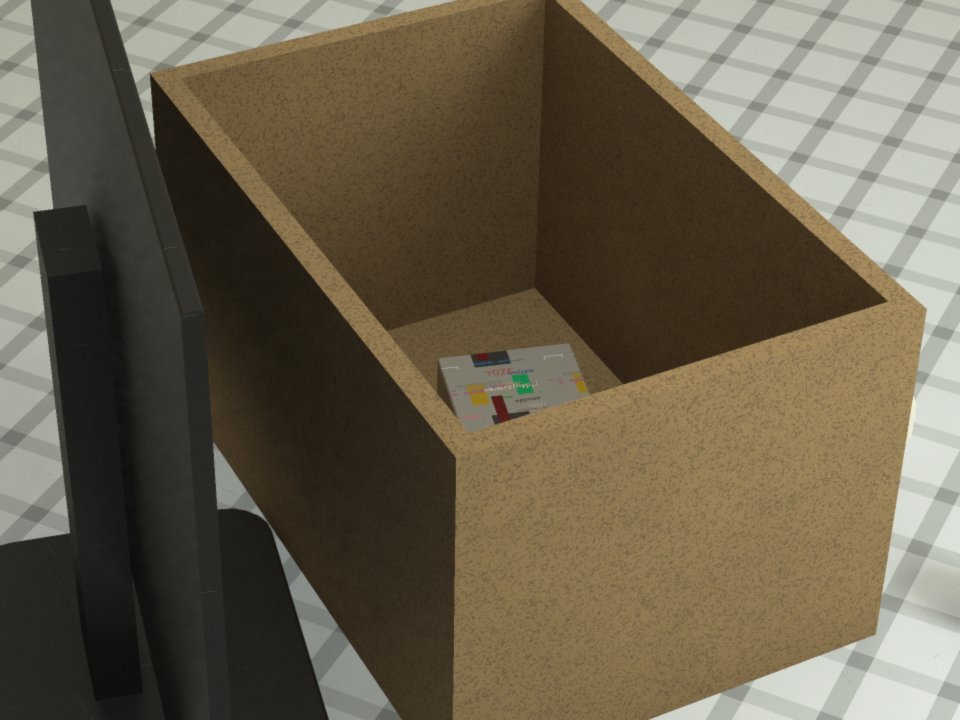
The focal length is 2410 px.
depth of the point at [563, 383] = 1.44 m
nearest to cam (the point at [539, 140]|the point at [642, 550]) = The point at [642, 550]
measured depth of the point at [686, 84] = 1.79 m
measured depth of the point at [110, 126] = 0.96 m
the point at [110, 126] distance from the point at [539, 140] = 0.58 m
